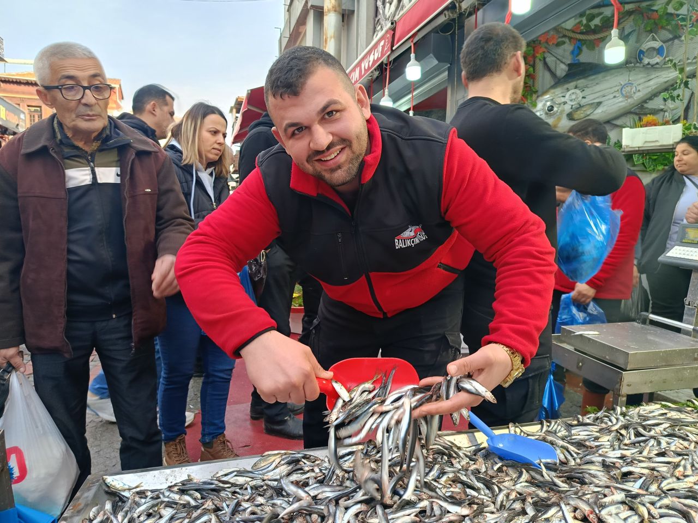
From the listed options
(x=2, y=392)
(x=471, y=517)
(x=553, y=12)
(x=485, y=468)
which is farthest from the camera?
(x=553, y=12)

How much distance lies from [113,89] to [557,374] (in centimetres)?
477

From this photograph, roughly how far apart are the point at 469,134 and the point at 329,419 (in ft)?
5.58

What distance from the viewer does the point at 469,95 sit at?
2.75m

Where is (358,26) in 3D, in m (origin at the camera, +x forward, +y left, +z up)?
(14.10, -0.29, 7.21)

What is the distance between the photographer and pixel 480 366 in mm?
1570

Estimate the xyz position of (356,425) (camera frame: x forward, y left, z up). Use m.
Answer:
(1.65, -0.03, -0.59)

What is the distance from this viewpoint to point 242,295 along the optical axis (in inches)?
69.7

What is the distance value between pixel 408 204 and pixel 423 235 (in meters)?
0.16

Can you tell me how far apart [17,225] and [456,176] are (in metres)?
2.45

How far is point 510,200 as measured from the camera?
180 cm

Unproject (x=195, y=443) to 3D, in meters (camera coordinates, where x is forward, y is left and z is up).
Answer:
(4.14, 1.39, -1.65)

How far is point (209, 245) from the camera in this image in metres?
1.92

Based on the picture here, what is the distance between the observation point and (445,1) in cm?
594

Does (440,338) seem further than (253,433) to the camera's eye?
No

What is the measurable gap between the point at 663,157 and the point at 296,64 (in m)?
5.78

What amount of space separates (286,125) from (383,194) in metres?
0.52

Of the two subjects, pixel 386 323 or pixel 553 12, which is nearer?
pixel 386 323

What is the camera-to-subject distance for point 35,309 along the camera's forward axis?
2547 millimetres

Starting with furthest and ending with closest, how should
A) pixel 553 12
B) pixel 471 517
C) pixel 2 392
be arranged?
pixel 553 12
pixel 2 392
pixel 471 517

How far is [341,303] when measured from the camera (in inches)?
99.8

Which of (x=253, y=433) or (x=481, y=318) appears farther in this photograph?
(x=253, y=433)

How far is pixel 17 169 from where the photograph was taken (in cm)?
259
